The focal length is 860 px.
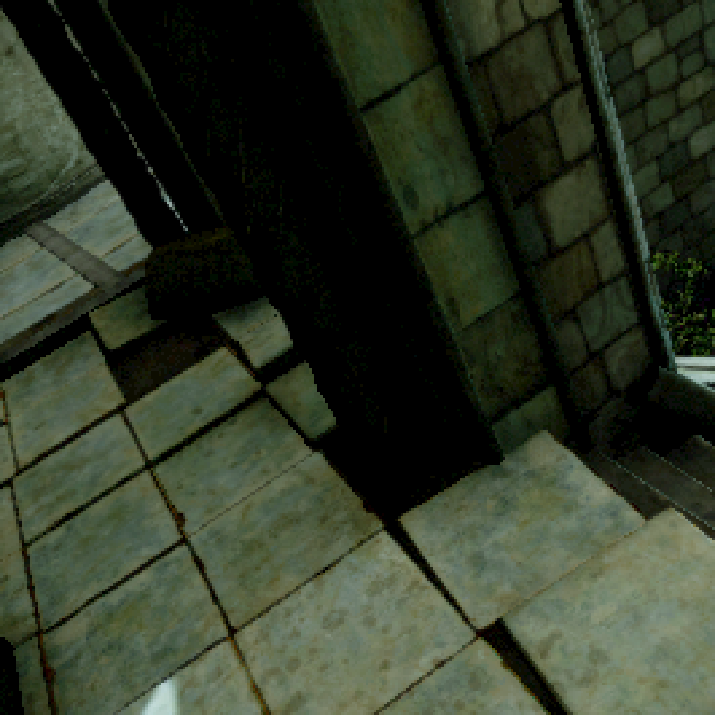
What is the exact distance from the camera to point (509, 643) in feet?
9.92

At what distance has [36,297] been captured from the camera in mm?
8387

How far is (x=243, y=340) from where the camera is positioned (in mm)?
5707

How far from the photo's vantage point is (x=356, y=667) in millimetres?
3172

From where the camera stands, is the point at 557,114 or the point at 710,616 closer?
the point at 710,616

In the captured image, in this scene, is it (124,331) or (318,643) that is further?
(124,331)

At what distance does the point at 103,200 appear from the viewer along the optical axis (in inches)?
402

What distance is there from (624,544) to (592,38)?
80.3 inches

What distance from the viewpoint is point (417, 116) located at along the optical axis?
3.10m

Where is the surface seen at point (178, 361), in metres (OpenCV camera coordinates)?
(-1.22, 0.04, 5.96)

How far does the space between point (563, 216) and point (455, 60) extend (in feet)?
2.81

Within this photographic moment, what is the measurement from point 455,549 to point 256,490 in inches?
49.3

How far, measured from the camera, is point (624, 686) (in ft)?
8.65

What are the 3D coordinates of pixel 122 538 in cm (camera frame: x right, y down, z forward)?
(-122, 95, 447)

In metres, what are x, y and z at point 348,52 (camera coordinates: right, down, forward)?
(-0.03, -1.00, 2.92)

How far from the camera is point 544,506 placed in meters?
3.47

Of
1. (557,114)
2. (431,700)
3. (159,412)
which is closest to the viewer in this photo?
(431,700)

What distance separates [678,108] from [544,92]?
605cm

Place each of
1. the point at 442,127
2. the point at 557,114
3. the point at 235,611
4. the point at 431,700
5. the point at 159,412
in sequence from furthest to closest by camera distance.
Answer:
the point at 159,412
the point at 235,611
the point at 557,114
the point at 442,127
the point at 431,700

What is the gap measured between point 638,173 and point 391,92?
20.9 feet

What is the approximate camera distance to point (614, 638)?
2.79 metres

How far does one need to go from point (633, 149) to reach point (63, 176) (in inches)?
266
